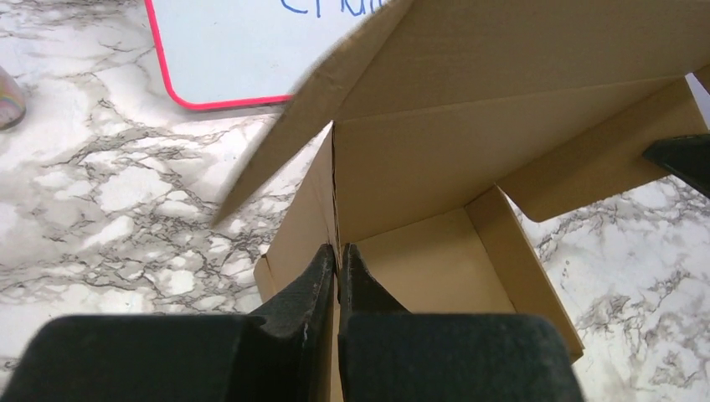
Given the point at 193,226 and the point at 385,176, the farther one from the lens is the point at 193,226.
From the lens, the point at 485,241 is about 15.8 in away.
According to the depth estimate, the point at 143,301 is 11.7 in from the camera.
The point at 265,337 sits 1.7 in from the camera.
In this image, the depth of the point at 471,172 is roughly 10.6 in.
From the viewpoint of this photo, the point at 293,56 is 14.7 in away.
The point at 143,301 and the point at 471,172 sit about 11.1 in from each other.
